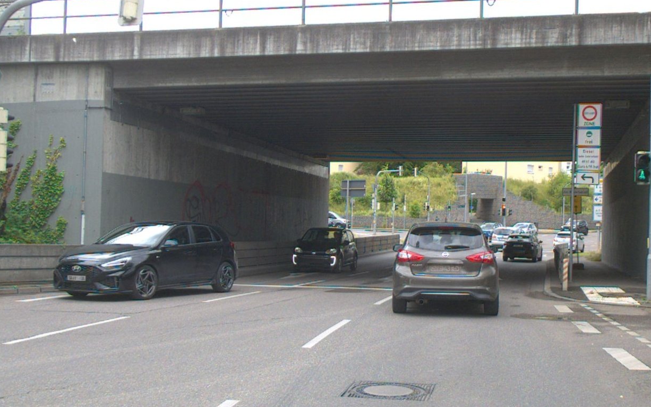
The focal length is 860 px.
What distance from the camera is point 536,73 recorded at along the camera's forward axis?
2117cm

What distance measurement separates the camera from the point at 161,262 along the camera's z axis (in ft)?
54.1

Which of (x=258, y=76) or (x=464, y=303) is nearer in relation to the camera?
(x=464, y=303)

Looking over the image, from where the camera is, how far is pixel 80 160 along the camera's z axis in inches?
932

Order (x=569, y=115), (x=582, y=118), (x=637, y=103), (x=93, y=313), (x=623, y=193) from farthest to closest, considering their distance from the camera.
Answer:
(x=623, y=193) > (x=569, y=115) > (x=637, y=103) > (x=582, y=118) > (x=93, y=313)

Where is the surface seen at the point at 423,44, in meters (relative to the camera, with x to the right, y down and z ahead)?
(2.41, -3.72, 21.10)

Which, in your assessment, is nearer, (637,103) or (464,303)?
(464,303)

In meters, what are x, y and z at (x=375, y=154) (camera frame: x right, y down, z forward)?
(2.46, -2.26, 41.81)

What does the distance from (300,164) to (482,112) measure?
16.0 m

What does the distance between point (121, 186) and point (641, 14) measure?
14.4m

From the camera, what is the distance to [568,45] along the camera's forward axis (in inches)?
796

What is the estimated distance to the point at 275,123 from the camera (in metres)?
30.4

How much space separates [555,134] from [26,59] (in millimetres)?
18928

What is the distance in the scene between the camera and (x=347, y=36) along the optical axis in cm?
2166

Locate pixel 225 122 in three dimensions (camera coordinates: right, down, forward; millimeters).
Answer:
(-3454, -2679, 29972)

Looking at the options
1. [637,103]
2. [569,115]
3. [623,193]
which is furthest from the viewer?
[623,193]

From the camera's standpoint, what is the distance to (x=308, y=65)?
22.7 meters

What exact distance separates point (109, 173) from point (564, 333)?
50.9ft

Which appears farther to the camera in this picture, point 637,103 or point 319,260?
point 319,260

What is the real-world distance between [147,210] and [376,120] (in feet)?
27.3

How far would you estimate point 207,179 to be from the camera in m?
30.5

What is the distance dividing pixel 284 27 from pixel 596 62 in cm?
811

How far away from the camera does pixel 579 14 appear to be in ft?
67.1
